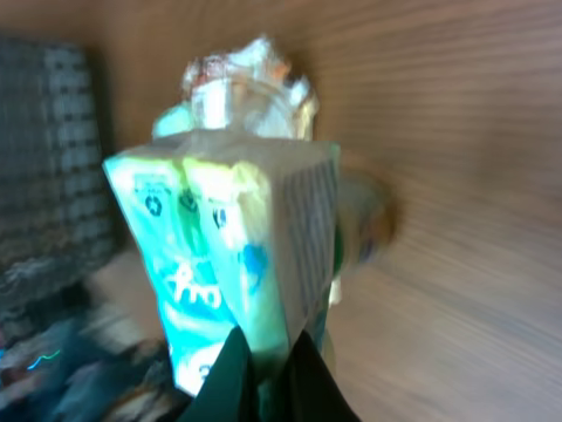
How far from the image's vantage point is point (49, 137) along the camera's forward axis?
0.508 metres

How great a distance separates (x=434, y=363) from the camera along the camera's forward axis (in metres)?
0.262

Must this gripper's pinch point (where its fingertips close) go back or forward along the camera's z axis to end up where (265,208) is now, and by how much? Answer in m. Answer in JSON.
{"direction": "back", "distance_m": 0.022}

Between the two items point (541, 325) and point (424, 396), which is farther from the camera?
point (424, 396)

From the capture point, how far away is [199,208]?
0.079 metres

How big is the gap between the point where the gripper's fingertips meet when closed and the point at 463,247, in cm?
17.6

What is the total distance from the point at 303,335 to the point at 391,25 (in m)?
0.218

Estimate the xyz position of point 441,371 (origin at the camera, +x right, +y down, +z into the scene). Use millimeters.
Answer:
(110, 109, 259)

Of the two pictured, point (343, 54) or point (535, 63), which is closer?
point (535, 63)

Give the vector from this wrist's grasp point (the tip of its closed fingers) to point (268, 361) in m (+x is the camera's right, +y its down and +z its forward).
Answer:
(-0.003, -0.002, -0.013)

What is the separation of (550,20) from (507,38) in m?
0.019

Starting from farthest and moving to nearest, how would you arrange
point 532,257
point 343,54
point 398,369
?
1. point 398,369
2. point 343,54
3. point 532,257

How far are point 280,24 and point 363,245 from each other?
0.620 feet

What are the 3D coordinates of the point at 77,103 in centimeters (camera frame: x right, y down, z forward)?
(-28.4, -15.0, 52.8)

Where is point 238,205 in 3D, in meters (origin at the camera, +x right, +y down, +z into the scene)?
(-0.008, -0.001, 0.072)

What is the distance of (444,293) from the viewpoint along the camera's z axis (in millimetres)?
246

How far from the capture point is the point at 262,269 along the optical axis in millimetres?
77

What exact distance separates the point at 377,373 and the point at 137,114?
438 mm

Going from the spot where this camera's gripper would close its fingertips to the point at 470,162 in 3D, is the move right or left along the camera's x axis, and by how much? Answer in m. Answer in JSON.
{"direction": "right", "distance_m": 0.109}

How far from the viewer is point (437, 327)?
0.255m

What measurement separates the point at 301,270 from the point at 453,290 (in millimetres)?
190

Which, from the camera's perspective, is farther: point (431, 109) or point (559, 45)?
point (431, 109)

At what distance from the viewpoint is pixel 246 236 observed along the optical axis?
0.074 metres

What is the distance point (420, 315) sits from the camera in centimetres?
26.2

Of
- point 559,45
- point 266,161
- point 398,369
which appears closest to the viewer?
point 266,161

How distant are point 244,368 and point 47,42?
1.886 feet

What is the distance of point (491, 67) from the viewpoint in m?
0.200
